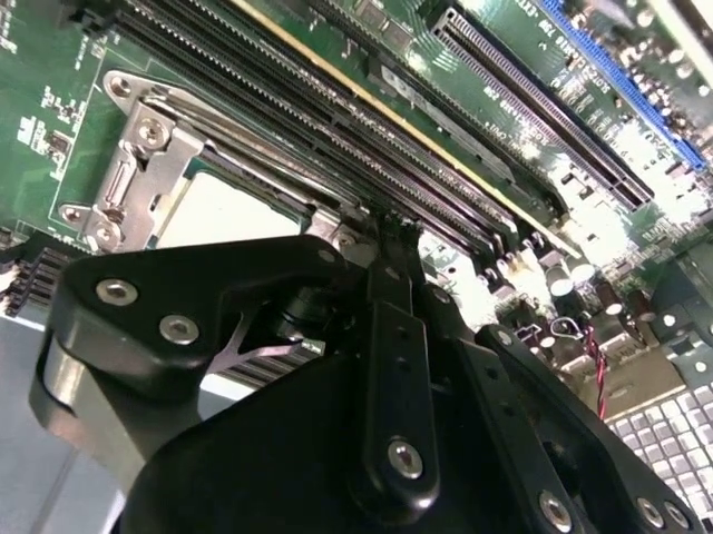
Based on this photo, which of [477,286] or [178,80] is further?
[477,286]

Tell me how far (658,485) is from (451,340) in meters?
0.048

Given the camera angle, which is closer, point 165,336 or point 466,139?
point 165,336

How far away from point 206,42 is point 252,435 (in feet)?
0.320

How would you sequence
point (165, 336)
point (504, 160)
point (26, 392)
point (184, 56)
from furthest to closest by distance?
point (26, 392) > point (504, 160) > point (184, 56) > point (165, 336)

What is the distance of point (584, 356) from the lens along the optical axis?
0.603 feet

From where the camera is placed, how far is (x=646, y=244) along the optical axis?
0.531 ft

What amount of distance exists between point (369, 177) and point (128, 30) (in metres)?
0.075

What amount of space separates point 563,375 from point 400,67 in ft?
0.482

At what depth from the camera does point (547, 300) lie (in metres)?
0.182

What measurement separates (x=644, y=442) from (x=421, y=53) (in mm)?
162

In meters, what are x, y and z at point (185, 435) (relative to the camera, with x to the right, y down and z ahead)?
(-0.024, 0.024, 0.062)

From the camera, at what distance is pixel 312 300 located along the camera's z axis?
108 mm

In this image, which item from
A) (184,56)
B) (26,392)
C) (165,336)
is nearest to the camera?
(165,336)

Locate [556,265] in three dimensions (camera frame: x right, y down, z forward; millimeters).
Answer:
(77, 1, 168)

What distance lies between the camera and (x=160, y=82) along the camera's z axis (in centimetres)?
12.3

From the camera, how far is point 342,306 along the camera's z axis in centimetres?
11.4

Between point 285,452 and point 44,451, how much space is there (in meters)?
0.149

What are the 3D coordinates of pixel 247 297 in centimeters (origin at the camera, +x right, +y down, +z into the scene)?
(-2.3, 0.7, 9.4)

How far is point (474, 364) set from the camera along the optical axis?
0.303 ft

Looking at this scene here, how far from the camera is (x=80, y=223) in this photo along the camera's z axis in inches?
6.18

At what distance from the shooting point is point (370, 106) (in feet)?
0.399
